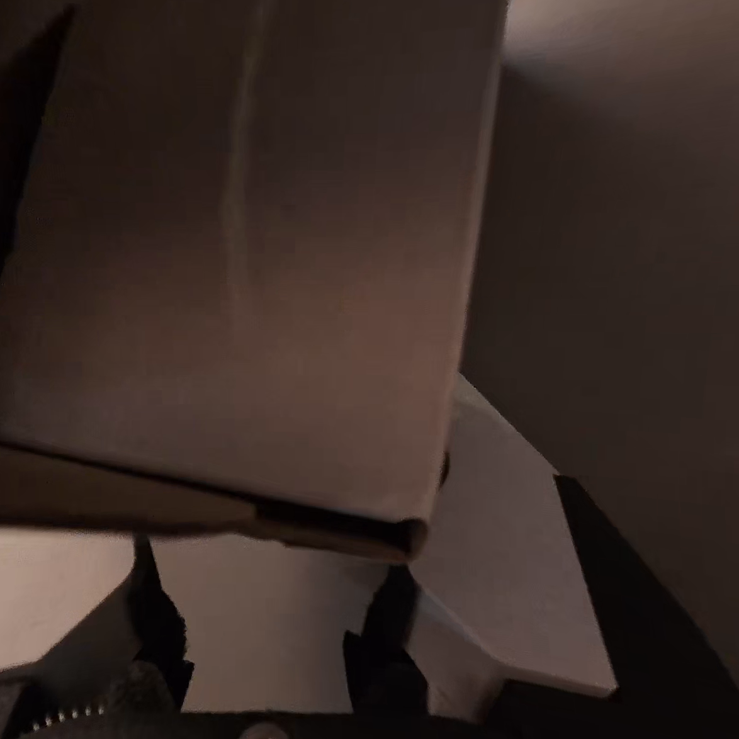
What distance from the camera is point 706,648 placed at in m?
0.069

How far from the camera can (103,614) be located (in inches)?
2.37

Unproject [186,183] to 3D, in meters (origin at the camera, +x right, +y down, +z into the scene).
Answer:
(-0.019, -0.019, 0.051)

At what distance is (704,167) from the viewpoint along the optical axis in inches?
5.32

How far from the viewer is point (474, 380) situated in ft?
0.493

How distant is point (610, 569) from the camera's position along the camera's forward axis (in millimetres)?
78

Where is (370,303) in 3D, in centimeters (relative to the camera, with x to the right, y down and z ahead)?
(-0.1, -0.6, 5.1)

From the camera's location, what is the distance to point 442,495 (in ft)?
0.290

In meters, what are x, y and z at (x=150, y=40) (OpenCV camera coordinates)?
(-0.024, -0.036, 0.054)

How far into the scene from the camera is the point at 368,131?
54mm

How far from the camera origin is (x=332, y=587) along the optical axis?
0.156 m

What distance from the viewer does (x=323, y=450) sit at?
48 mm
